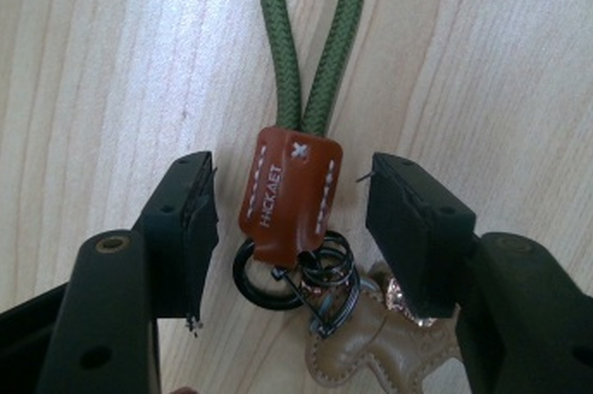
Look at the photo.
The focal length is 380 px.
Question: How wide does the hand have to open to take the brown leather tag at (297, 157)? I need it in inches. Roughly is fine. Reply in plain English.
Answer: Width-wise, the brown leather tag at (297, 157) comes in at 1 inch.

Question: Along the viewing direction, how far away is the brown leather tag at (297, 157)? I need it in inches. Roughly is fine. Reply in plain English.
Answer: Measured from the camera, the brown leather tag at (297, 157) is 4 inches away.

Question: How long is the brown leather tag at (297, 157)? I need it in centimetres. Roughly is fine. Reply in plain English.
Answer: The length of the brown leather tag at (297, 157) is about 4 centimetres.

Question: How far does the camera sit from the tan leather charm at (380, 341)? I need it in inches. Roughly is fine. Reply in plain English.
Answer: In this image, the depth of the tan leather charm at (380, 341) is roughly 4 inches.

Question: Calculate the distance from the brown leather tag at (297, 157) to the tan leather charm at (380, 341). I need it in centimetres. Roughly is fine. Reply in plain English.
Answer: The segment joining the brown leather tag at (297, 157) and the tan leather charm at (380, 341) has a length of 6 centimetres.

